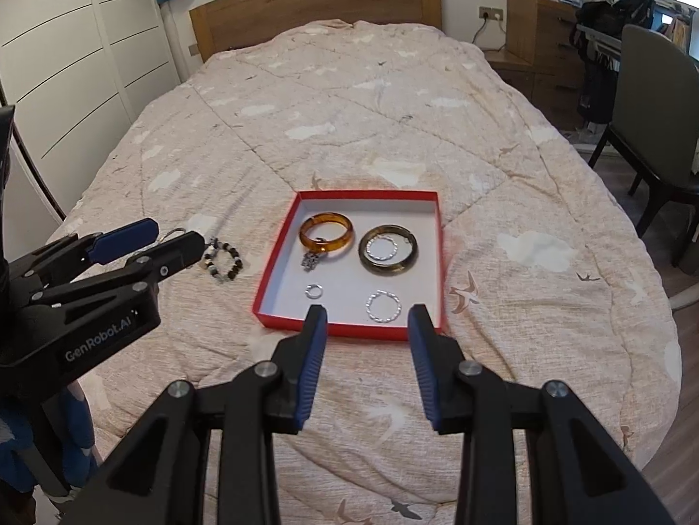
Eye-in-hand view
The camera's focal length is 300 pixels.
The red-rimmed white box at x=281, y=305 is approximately 218mm in width.
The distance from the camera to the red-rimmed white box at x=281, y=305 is 343mm.
